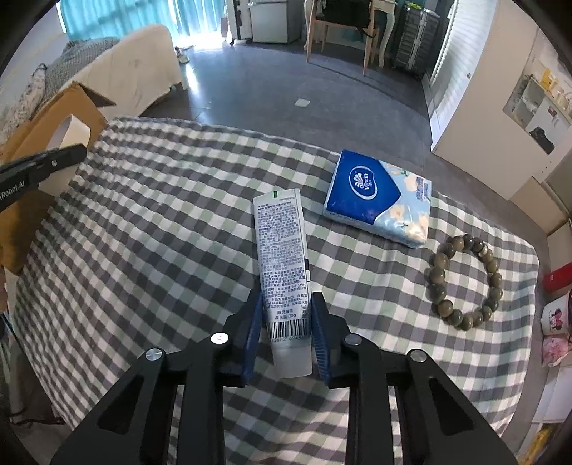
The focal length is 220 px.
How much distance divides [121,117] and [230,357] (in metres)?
0.334

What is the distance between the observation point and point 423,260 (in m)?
0.133

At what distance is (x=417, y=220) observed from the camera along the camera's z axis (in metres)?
0.126

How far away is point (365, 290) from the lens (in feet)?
0.424

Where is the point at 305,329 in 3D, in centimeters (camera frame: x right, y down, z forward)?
(1.1, 4.8, 11.2)

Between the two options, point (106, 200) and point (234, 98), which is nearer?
point (106, 200)

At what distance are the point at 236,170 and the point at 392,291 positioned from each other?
0.476 feet

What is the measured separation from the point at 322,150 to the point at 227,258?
4.49 inches

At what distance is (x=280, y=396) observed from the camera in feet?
0.346

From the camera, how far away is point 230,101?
1068mm

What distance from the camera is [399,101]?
1086 mm

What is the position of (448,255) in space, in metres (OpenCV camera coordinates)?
(0.119, 0.012, 0.129)

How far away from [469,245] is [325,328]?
13.8 cm

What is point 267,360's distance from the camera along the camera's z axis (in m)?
0.116

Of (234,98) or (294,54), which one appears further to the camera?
(294,54)

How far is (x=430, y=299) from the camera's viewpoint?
12.3 centimetres

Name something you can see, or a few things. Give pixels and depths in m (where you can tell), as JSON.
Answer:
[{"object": "blue tissue pack", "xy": [375, 193], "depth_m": 0.133}, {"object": "box", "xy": [53, 118]}, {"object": "white toothpaste tube", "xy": [282, 243], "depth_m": 0.132}, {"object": "bead bracelet", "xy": [438, 275]}, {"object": "checked table", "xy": [161, 233], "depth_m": 0.150}]

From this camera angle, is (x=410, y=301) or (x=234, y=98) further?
(x=234, y=98)
